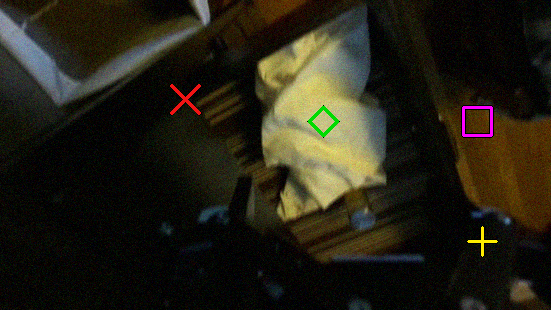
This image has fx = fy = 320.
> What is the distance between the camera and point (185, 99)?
32.9 cm
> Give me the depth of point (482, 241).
9.5 cm
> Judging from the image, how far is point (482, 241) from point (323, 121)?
37.2 cm
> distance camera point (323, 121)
45.9 cm
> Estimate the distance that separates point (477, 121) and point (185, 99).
139.1 cm
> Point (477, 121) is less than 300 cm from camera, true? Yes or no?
yes
